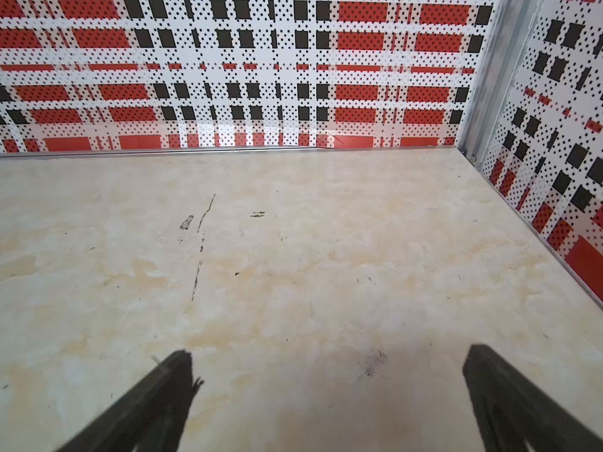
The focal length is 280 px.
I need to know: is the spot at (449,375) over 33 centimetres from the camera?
No
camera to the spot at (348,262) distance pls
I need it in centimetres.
Its depth is about 27 centimetres.
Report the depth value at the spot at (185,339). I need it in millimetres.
Looks like 227 millimetres.
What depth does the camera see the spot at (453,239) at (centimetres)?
29 centimetres.
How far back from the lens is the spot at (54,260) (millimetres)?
Depth: 294 millimetres.
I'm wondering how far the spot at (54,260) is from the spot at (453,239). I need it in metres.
Estimated: 0.39 metres.
